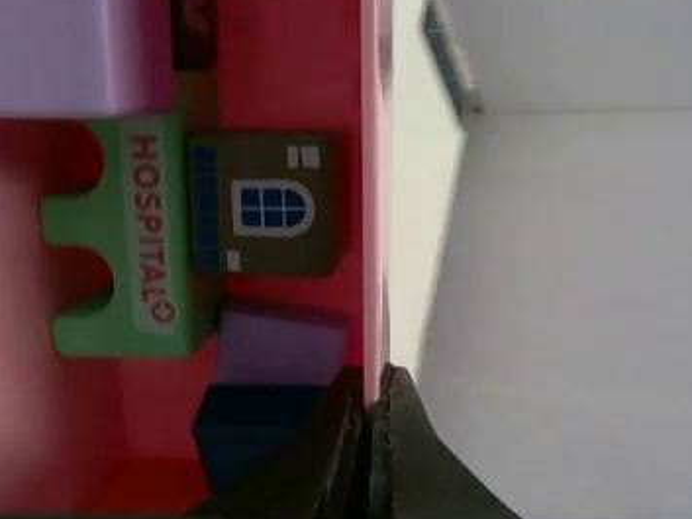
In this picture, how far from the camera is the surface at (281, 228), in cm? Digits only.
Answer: 14.9
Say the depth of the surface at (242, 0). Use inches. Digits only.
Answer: 6.3
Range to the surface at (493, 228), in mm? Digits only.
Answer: 605
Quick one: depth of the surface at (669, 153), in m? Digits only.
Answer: 0.578
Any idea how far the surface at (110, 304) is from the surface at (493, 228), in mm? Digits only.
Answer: 481
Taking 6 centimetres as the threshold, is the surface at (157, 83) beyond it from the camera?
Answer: yes
